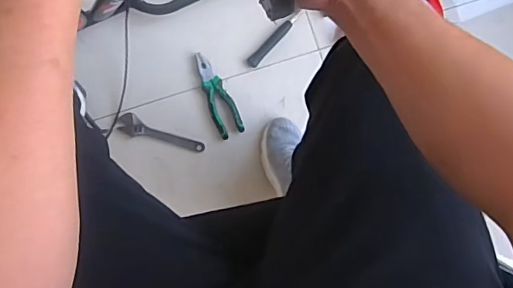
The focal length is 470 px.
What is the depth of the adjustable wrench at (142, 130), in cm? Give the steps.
Edge pixels: (117, 118), (199, 152)
Actual span parallel to the image plane: about 19.3 cm
Apparent span = sqrt((199 - 117)^2 + (152 - 118)^2) = 89 px
Distance from the camera = focal length * actual span / apparent span = 470 * 19.3 / 89 = 101.9 cm
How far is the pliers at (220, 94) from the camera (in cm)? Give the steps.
Edge pixels: (194, 55), (228, 135)
Actual span parallel to the image plane: about 18.9 cm
Apparent span = sqrt((228 - 194)^2 + (135 - 55)^2) = 87 px
Distance from the camera = focal length * actual span / apparent span = 470 * 18.9 / 87 = 102.1 cm
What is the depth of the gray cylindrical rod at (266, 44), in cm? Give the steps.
Edge pixels: (290, 19), (248, 67)
Actual span parallel to the image plane: about 14.3 cm
Apparent span = sqrt((290 - 248)^2 + (67 - 19)^2) = 64 px
Distance from the camera = focal length * actual span / apparent span = 470 * 14.3 / 64 = 105.0 cm
